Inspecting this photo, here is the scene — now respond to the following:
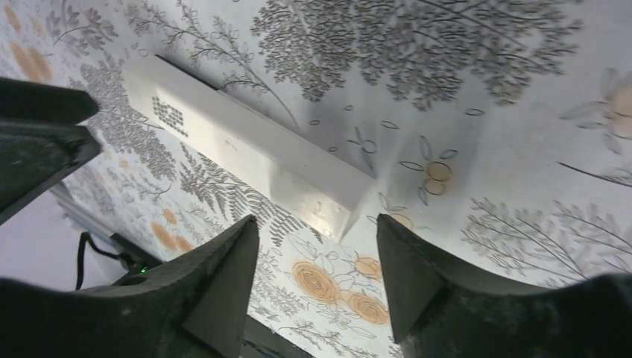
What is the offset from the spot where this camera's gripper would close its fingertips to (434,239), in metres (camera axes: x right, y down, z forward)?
(0.055, 0.009, 0.002)

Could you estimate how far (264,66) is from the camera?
0.506ft

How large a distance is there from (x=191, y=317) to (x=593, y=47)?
125 millimetres

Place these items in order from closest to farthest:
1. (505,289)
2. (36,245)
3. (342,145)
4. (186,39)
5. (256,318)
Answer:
(505,289) < (342,145) < (186,39) < (256,318) < (36,245)

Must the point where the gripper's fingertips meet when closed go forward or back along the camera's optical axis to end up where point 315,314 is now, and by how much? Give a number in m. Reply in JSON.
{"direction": "forward", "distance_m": 0.105}

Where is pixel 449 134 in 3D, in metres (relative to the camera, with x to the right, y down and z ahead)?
(0.050, -0.018, 0.122)

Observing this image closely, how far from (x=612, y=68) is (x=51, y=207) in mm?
760

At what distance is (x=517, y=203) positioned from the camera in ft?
0.40

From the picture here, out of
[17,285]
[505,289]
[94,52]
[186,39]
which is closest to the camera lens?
[17,285]

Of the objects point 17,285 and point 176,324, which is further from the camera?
point 176,324

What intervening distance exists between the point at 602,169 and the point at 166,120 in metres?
0.19

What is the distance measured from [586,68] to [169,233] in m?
0.36

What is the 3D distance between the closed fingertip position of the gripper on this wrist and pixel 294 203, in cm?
1.4

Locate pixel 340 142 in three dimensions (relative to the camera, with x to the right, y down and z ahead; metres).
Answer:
(0.010, -0.019, 0.153)

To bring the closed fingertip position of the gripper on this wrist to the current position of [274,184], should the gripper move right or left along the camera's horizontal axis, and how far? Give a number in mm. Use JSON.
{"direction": "left", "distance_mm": 20}

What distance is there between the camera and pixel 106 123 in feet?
0.95

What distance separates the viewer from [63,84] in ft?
0.97

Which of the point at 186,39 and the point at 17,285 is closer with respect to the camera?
the point at 17,285

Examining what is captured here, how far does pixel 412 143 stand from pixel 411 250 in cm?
5.1

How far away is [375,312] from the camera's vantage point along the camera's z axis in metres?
0.21

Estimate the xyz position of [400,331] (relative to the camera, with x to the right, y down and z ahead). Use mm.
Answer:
(28, 50, 108)

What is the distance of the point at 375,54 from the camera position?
0.398 ft

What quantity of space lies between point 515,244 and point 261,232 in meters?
0.16

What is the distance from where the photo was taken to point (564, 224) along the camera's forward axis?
115 mm

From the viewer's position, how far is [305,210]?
152 mm

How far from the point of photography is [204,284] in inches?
3.23

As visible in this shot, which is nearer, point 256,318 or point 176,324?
point 176,324
